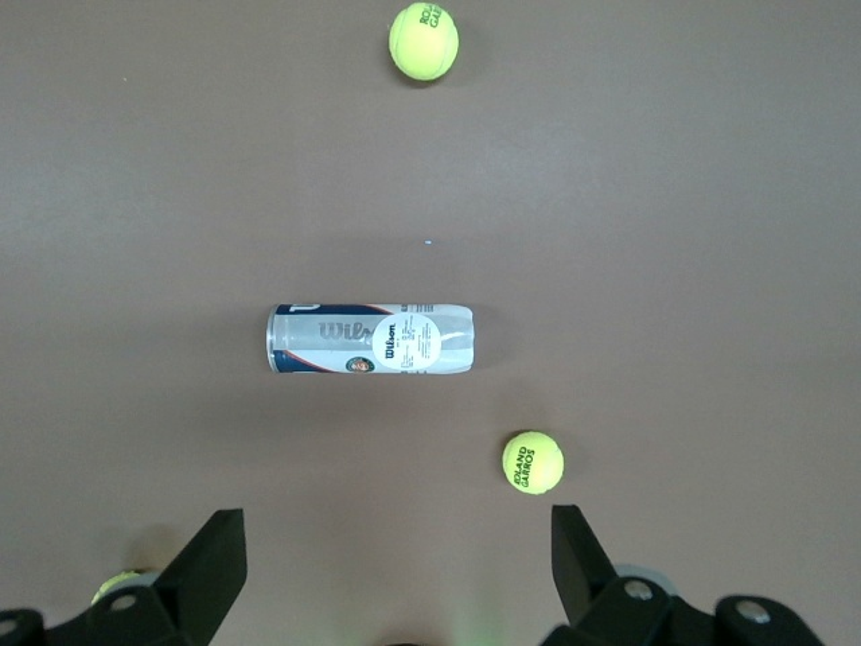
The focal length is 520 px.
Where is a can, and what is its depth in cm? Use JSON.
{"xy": [384, 339], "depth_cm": 53.0}
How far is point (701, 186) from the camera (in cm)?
56.9
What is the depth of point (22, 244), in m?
0.577
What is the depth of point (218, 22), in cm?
53.8
